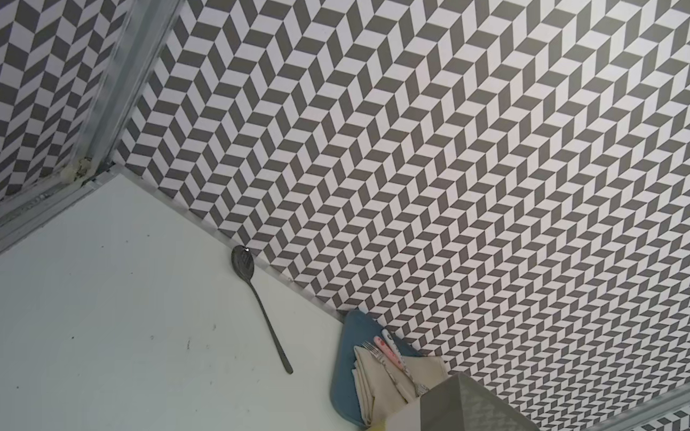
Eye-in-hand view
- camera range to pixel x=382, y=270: 25.2 inches
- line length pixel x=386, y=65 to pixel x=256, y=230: 12.6 inches
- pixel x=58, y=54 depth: 15.9 inches
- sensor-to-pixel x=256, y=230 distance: 24.6 inches
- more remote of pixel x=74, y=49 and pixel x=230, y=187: pixel x=230, y=187
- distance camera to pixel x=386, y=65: 18.9 inches
